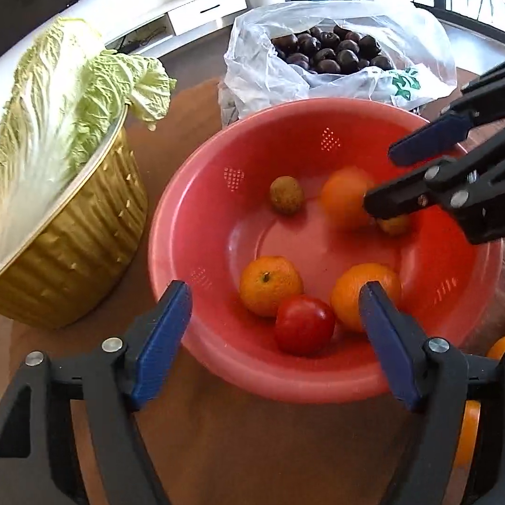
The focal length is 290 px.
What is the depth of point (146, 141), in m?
0.33
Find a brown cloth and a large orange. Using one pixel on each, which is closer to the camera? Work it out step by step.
Brown cloth: at (232, 454), depth ≈ 12.1 cm
Large orange: at (271, 279), depth ≈ 15.8 cm
Compare the depths: 12.1 < 15.8
Answer: brown cloth
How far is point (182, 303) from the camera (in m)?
0.10
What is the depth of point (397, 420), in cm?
11.8
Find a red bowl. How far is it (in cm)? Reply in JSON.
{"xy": [213, 222], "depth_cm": 19.0}
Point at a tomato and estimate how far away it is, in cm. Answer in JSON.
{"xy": [305, 322], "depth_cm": 13.6}
